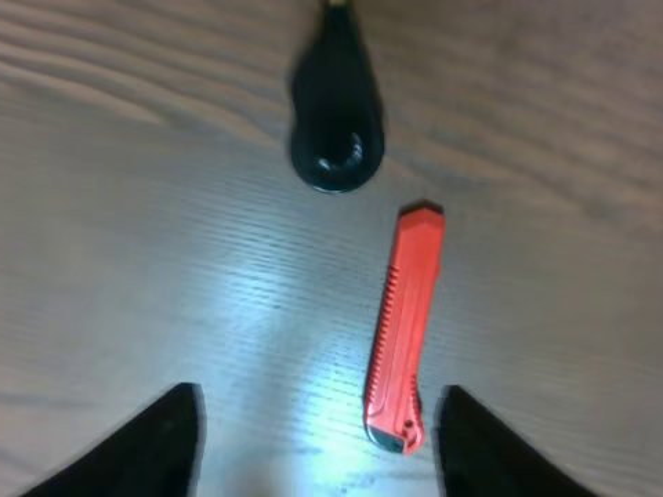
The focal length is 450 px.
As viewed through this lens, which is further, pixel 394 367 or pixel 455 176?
pixel 394 367

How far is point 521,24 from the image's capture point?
0.212 metres

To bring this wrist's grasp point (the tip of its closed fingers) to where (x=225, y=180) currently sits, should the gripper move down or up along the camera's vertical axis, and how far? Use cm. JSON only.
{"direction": "up", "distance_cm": 7.0}

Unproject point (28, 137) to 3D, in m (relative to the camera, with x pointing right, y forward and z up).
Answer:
(-0.160, 0.229, 0.059)

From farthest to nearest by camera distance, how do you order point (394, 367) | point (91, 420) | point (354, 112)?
point (91, 420), point (394, 367), point (354, 112)

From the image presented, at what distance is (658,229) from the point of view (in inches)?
9.56

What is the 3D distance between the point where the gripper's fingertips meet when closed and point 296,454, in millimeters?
221

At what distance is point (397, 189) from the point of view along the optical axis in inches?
9.33

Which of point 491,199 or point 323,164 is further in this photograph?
point 491,199

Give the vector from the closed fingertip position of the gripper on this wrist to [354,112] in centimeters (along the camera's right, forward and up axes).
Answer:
(1.4, 11.2, 9.6)

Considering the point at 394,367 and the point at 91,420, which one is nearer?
the point at 394,367

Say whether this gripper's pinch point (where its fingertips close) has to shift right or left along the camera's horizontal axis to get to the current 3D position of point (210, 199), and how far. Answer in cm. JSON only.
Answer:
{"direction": "left", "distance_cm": 6.1}

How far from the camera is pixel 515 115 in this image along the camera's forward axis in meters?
0.225

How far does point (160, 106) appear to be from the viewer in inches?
8.83

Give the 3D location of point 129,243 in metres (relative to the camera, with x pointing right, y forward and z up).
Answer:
(-0.113, 0.247, 0.003)

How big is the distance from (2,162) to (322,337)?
0.658 feet

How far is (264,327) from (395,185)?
0.364 feet

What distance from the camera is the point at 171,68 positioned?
0.219 m

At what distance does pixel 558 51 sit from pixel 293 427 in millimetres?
255

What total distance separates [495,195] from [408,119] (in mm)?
61

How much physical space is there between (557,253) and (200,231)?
19.5cm

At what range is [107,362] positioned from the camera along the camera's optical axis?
270mm

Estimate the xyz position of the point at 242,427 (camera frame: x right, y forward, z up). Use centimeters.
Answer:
(-5.7, 28.4, -11.4)

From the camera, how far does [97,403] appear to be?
0.918ft

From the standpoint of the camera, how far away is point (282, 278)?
9.95 inches

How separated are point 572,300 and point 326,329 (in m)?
0.140

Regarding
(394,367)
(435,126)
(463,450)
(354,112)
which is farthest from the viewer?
(394,367)
